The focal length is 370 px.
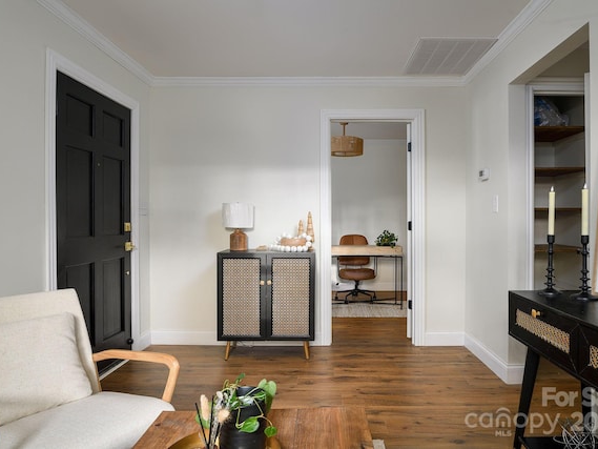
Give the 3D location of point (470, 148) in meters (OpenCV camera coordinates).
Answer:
(1.58, -0.70, 3.39)

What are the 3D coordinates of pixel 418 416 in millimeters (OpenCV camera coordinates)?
(722, 1156, 2226)

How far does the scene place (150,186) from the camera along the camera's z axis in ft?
11.9

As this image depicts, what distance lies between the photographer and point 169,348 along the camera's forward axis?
138 inches

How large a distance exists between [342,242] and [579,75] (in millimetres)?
3854

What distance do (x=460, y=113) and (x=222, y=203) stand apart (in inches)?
94.9

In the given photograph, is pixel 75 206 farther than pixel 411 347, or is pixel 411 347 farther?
pixel 411 347

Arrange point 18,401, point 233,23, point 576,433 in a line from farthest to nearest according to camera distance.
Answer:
point 233,23 > point 576,433 > point 18,401

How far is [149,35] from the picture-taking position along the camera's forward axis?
2.74 metres

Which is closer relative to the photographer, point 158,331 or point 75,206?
point 75,206

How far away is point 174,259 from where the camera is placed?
3.61 m

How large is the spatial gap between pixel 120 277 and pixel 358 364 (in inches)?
82.3

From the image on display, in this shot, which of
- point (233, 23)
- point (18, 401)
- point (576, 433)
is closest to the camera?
point (18, 401)

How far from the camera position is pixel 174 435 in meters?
1.25

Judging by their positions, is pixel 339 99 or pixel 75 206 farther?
pixel 339 99

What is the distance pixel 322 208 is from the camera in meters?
3.53

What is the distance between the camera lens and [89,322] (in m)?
2.75

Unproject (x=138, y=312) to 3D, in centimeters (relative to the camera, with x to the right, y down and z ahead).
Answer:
(-142, 78, 339)

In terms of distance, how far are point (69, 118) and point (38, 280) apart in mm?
1058

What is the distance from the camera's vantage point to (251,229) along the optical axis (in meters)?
3.58

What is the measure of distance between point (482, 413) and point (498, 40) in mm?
2576

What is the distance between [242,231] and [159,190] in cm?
91

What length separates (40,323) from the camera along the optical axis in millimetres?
1661
